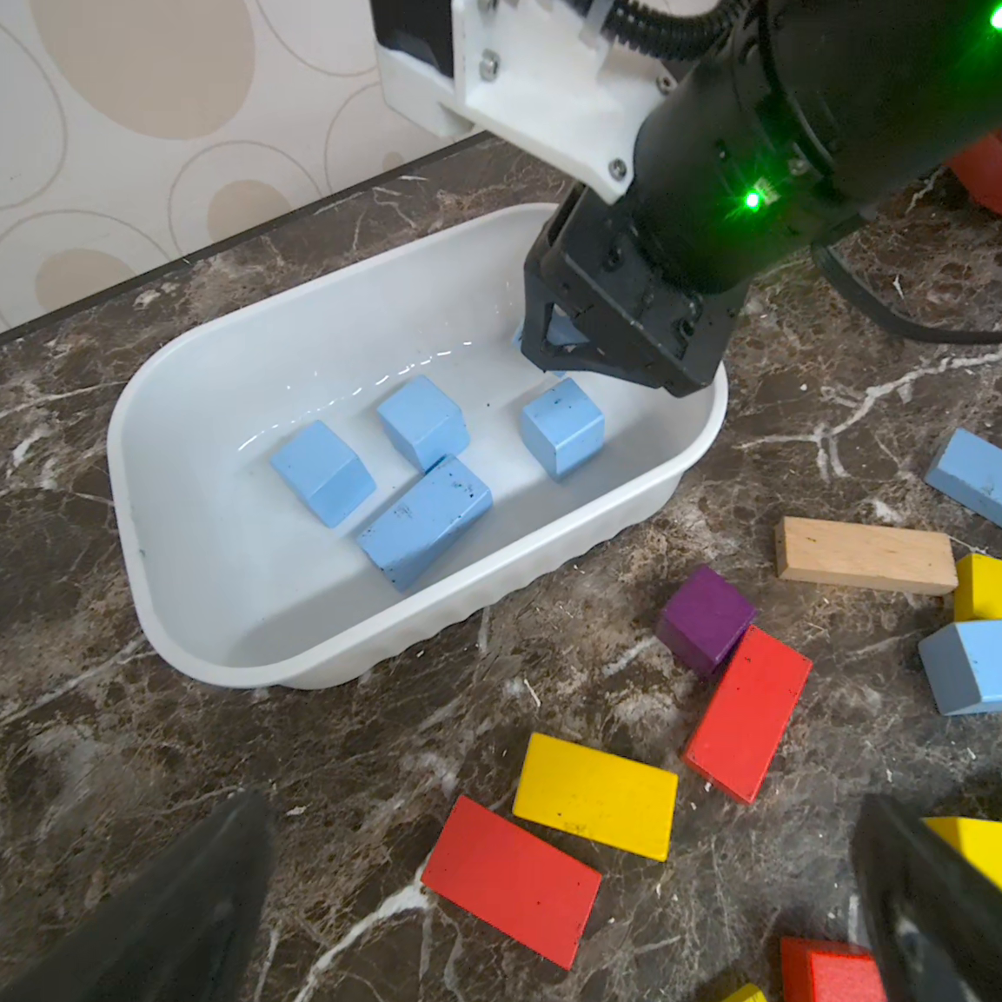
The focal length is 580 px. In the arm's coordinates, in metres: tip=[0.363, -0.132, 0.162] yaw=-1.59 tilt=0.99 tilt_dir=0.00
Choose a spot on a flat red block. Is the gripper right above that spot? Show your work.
Flat red block: at (512, 879)
Going straight down, the gripper lands at: (575, 837)
Error right in the picture ≈ -0.023 m
Error up in the picture ≈ -0.011 m
Picture right, in the arm's axes = (cos(yaw), sin(yaw)) = (cos(-1.59), sin(-1.59)) = (-0.019, -1.000)
Picture up, in the arm's axes = (-sin(yaw), cos(yaw)) = (1.000, -0.019)
Move = error right × picture right + error up × picture up = -0.023 × (-0.019, -1.000) + (-0.011) × (1.000, -0.019) = (-0.011, 0.023) m
Target = tip + move = (0.363, -0.132) + (-0.011, 0.023) = (0.352, -0.109) m
Length of the move = √((-0.011)² + 0.023²) = 0.025 m
Lined up (within 0.02 m)? 0.025 ≥ 0.02, so no
